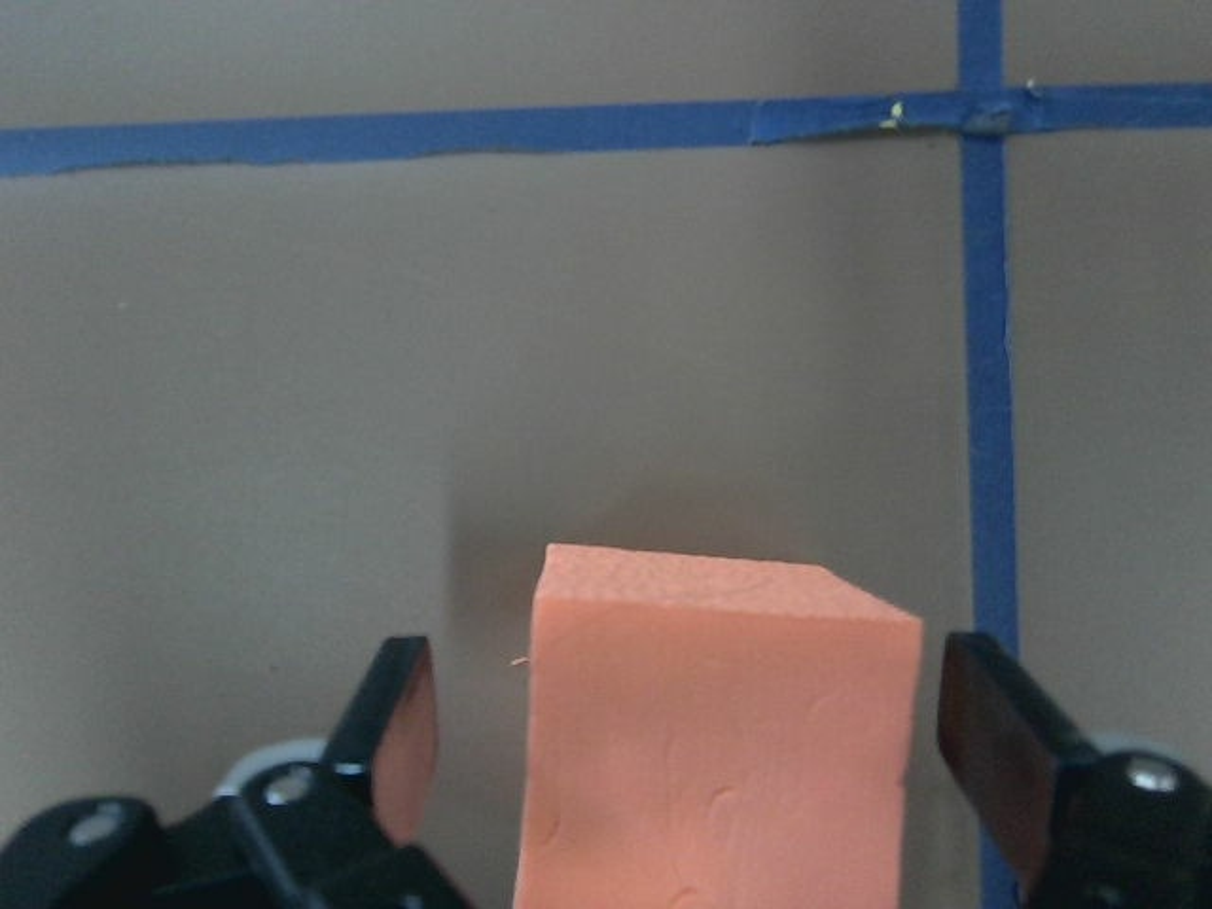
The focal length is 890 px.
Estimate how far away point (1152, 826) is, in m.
0.093
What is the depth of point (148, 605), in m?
0.182
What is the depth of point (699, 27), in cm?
18.6
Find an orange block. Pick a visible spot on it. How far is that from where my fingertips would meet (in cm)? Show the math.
Where the fingertips would meet: at (685, 666), depth: about 15.9 cm
Orange block: at (722, 701), depth: about 12.4 cm
Forward = object depth - fingertip depth = 12.4 - 15.9 = -3.5 cm
Right of the fingertips: about 0.3 cm
Down from the fingertips: about -0.4 cm
Total distance = sqrt(forward^2 + right^2 + down^2) = sqrt((-3.5)^2 + 0.3^2 + (-0.4)^2) = 3.5 cm
